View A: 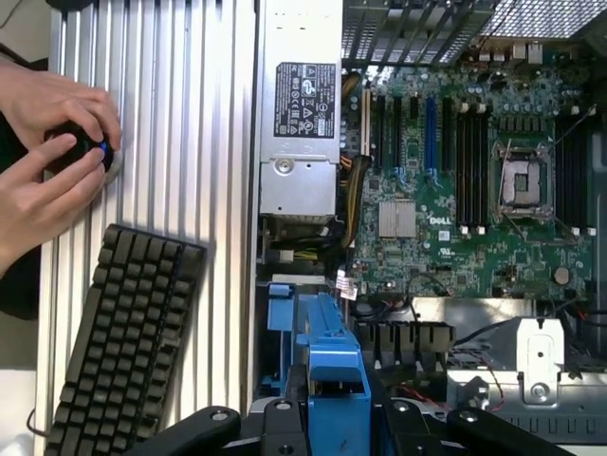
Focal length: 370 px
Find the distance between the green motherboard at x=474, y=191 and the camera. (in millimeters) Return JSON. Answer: {"result_mm": 452}
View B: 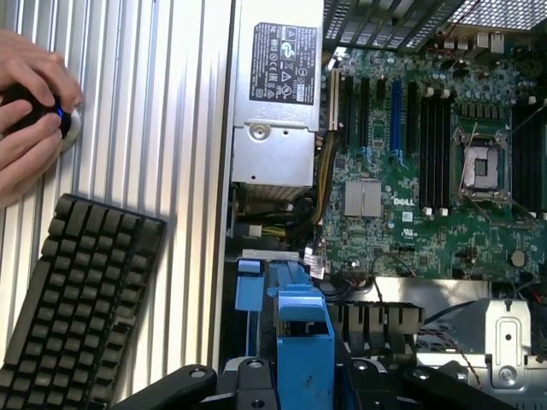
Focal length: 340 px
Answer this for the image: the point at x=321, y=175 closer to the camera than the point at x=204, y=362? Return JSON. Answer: {"result": true}
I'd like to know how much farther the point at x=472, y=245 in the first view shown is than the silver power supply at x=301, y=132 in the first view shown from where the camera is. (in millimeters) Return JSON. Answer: {"result_mm": 143}
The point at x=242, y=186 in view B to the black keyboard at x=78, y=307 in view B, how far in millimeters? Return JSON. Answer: {"result_mm": 244}
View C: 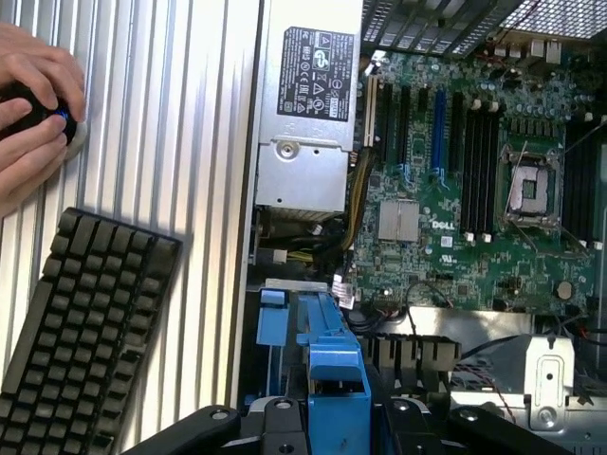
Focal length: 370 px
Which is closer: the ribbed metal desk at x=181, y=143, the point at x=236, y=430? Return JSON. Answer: {"result": "point at x=236, y=430"}
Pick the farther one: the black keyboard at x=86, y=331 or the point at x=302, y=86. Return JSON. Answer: {"result": "black keyboard at x=86, y=331"}
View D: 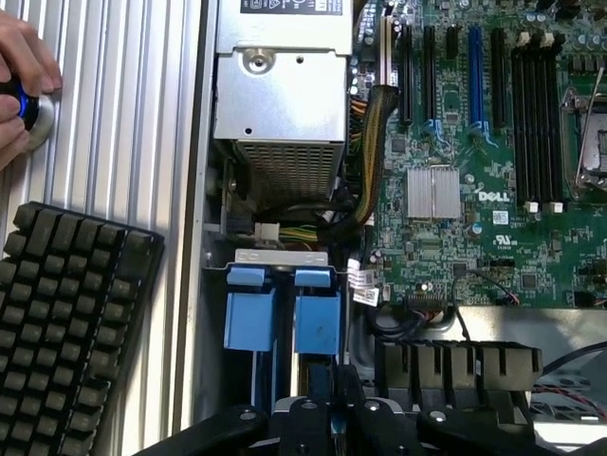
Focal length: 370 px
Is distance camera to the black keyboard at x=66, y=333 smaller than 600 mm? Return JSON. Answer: {"result": true}
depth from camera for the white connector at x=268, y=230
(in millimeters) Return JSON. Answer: {"result_mm": 231}
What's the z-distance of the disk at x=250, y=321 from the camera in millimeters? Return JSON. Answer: {"result_mm": 174}
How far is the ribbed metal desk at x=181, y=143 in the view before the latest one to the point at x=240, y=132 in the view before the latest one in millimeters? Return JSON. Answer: {"result_mm": 67}
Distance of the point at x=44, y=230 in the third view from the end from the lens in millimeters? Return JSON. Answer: {"result_mm": 401}
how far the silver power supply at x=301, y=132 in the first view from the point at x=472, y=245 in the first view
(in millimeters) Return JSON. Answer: {"result_mm": 270}
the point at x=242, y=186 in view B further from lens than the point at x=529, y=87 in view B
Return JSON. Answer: {"result": false}
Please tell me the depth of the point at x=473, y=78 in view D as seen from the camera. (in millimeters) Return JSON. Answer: {"result_mm": 326}
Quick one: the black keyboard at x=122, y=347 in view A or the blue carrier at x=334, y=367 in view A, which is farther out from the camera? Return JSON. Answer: {"result": "black keyboard"}
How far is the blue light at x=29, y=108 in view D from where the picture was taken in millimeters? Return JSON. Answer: {"result_mm": 327}
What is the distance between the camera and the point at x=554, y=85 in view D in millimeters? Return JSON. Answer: {"result_mm": 324}
